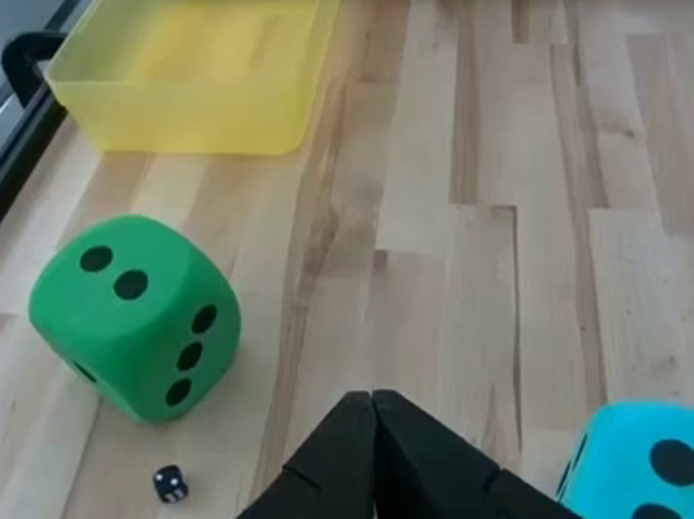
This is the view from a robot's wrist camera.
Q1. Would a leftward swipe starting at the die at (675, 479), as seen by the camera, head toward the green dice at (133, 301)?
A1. Yes

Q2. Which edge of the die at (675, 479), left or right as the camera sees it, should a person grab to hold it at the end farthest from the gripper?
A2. Right

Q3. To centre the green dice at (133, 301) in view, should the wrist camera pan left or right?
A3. Left

